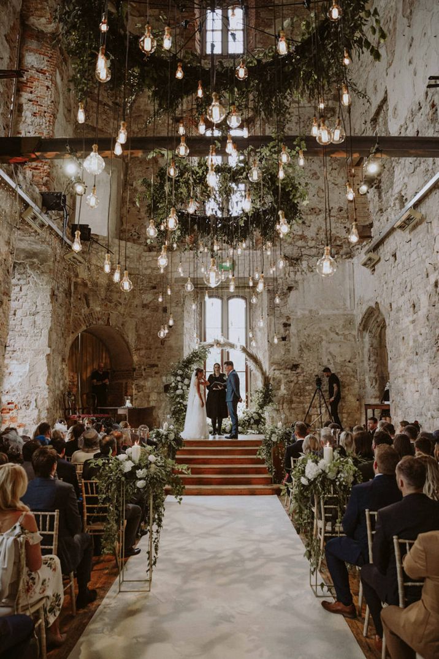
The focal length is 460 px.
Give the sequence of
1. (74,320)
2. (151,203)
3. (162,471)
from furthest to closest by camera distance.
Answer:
(74,320) → (151,203) → (162,471)

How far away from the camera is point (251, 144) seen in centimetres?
729

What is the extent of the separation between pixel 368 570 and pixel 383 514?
485 mm

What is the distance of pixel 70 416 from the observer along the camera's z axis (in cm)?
1029

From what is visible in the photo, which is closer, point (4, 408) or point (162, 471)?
point (162, 471)

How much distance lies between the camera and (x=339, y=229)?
14023mm

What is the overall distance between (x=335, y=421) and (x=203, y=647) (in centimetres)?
1025

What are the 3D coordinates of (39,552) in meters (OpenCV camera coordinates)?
(-0.96, 1.19, 2.48)

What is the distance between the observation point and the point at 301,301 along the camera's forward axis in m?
13.6

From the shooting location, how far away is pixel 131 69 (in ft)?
21.8

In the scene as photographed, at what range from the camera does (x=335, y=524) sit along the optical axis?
440 centimetres

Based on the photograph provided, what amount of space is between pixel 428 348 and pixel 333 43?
5.00 meters

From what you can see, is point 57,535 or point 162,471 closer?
point 57,535

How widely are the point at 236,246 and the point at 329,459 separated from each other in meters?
6.74

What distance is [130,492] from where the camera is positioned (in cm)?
422

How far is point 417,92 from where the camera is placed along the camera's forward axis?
28.0ft

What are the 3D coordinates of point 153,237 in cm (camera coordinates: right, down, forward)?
(-191, -265, 1346)

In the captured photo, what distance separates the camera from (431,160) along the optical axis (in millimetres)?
7965

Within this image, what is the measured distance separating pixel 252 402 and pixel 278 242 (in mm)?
4790

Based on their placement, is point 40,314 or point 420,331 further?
point 40,314

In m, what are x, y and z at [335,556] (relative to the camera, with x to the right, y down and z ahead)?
(0.86, 1.67, 3.42)

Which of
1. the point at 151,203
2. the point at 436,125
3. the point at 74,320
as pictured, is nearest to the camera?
the point at 436,125

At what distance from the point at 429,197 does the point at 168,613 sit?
740cm
